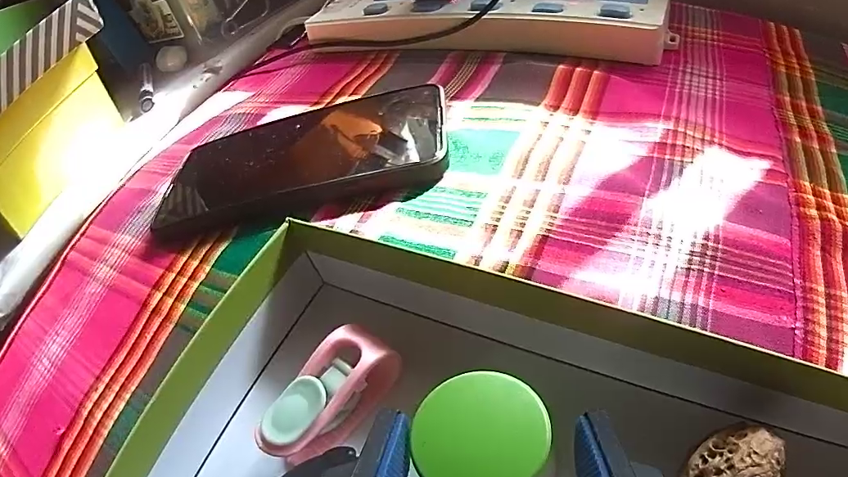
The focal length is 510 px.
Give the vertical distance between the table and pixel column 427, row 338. 0.0 cm.
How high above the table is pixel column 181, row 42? 2.6 cm.
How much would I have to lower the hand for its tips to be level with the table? 1.5 cm.
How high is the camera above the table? 14.0 cm.
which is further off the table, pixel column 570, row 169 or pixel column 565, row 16 Pixel column 565, row 16.
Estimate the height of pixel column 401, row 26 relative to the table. 1.7 cm.
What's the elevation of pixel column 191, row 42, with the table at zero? 2.3 cm.
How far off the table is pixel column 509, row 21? 2.1 cm.
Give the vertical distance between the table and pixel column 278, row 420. 2.3 cm.
